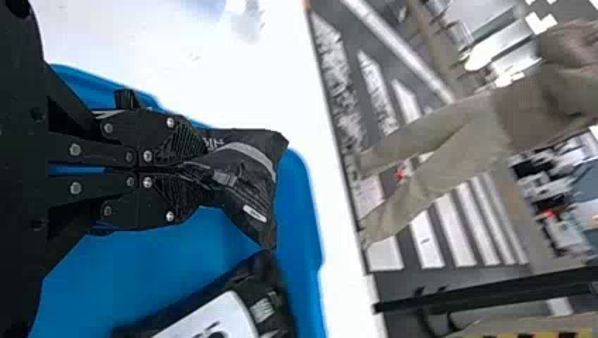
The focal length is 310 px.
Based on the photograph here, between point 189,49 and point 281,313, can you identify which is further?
point 189,49

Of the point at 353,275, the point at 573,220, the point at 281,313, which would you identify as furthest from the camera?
the point at 573,220

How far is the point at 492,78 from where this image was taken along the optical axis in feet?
20.540

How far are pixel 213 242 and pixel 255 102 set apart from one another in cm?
22.1

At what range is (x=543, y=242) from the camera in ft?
17.561

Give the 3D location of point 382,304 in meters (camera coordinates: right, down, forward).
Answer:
(0.407, 0.701, 1.554)

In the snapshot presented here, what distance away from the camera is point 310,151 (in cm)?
48.9

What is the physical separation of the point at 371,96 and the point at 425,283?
70.14 inches

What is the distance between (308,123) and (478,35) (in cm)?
732.1

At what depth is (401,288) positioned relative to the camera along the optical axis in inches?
78.62

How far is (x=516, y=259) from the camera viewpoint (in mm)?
4646

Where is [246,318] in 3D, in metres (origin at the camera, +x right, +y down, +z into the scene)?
(-0.044, 0.118, 0.237)

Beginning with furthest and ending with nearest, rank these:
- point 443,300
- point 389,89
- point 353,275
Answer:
point 389,89 → point 443,300 → point 353,275

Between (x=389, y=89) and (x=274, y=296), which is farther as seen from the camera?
(x=389, y=89)

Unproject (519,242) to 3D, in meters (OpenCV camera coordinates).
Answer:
(3.775, 1.314, 5.289)

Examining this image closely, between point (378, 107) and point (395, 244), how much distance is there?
1451 millimetres

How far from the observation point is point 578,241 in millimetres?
5148

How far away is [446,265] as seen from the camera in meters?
2.672

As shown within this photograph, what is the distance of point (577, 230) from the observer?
17.016 ft

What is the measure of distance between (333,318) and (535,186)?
6.935 meters

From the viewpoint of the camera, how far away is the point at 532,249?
5.351 m

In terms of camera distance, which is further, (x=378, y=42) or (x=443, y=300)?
(x=378, y=42)

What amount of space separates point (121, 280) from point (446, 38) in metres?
7.358
